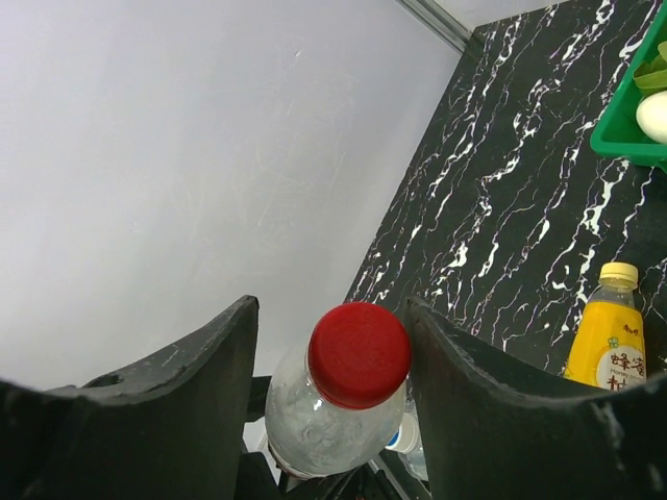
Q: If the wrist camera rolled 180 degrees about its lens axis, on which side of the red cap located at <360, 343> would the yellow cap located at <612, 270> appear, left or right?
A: left
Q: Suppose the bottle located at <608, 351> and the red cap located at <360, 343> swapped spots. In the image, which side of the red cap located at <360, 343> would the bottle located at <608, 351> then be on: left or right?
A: left
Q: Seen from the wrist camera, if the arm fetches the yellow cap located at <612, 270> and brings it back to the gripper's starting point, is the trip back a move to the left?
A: yes
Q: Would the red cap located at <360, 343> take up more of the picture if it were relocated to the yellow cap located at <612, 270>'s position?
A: no
